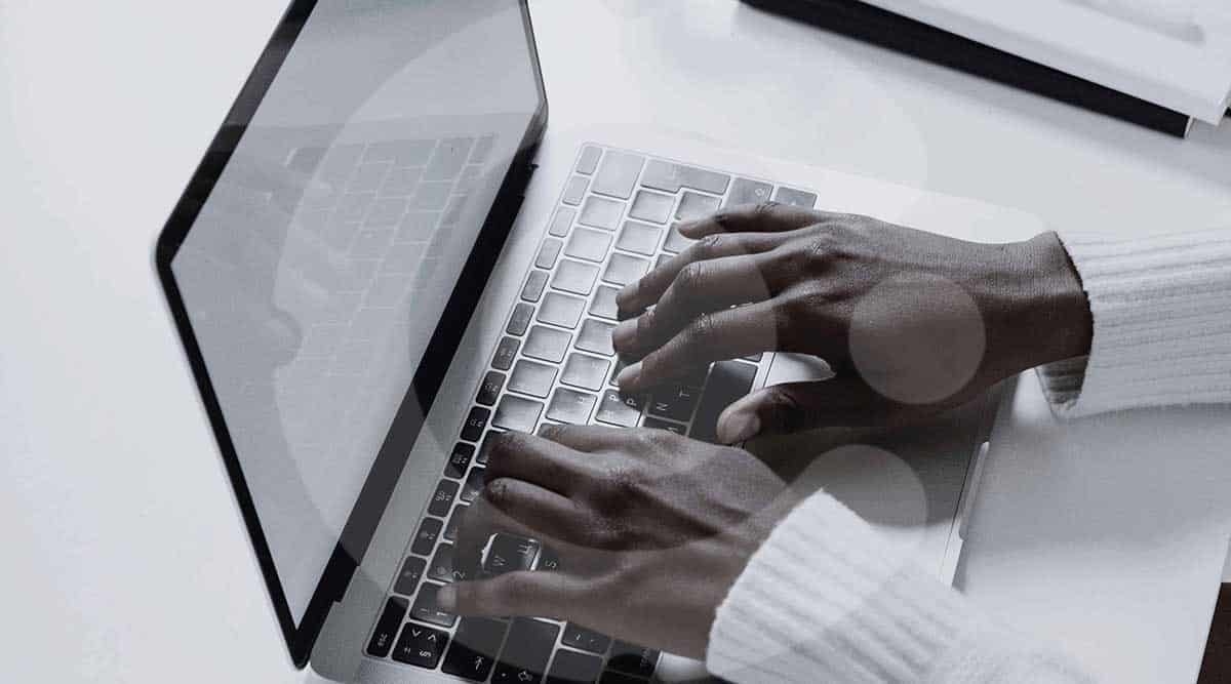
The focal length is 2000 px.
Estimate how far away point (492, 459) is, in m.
0.66
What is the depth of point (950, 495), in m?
0.66
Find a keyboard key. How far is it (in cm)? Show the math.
Location: (682, 177)
Opposite edges: (644, 173), (728, 184)
Apparent size = sqrt((728 - 644)^2 + (184 - 173)^2) = 85 px
Physical size: about 3.2 cm
Depth = focal length * physical size / apparent size = 2000 * 3.2 / 85 = 75.3 cm
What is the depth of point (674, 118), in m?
0.78
